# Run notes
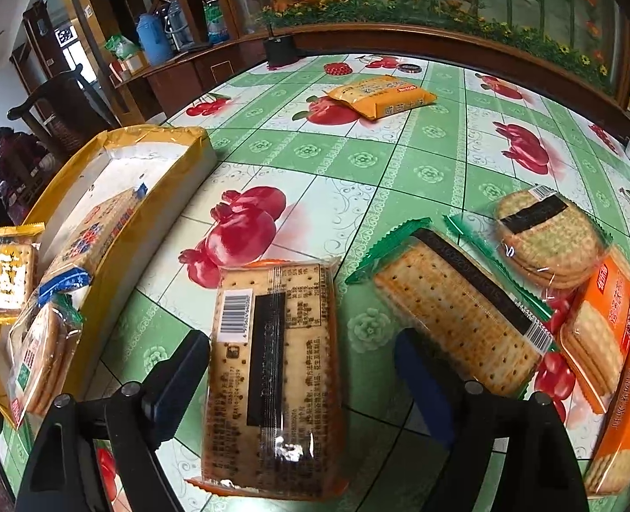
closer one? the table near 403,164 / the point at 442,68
table near 403,164
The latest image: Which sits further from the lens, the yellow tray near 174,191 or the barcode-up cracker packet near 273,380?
yellow tray
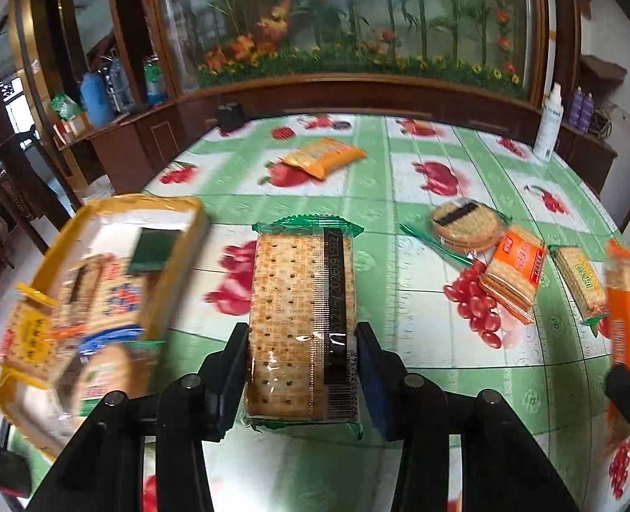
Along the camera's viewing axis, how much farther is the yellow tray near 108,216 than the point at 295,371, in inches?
7.2
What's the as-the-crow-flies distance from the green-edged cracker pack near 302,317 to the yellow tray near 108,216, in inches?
12.9
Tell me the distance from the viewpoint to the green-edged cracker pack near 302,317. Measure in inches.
4.3
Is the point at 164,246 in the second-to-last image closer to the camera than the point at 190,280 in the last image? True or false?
True.
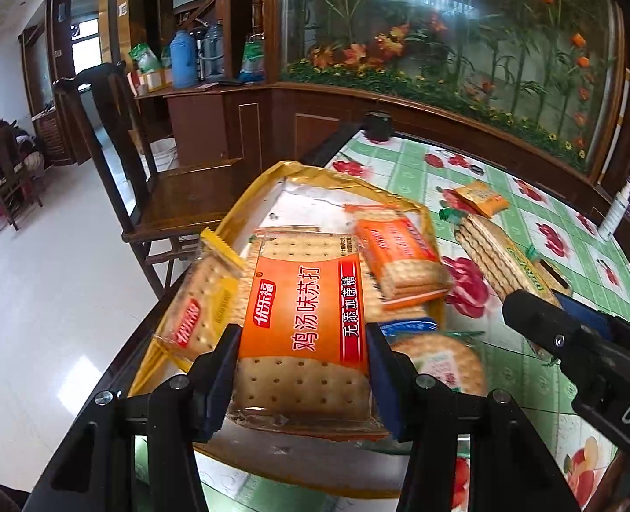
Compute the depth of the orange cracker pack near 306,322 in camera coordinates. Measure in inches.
4.4
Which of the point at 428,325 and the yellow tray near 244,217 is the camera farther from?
yellow tray near 244,217
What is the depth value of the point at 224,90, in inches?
43.2
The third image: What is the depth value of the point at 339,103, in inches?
44.4
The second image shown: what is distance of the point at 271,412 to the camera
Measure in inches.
3.6
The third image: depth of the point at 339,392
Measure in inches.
3.7
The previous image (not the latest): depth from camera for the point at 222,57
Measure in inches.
38.1
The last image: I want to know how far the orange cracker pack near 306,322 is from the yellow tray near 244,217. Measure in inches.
6.3
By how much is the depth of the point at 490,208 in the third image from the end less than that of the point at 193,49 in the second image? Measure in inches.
31.2
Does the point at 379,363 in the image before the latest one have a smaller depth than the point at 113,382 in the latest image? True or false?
True.
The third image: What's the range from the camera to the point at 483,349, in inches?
8.2
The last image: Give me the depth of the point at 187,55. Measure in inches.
41.6
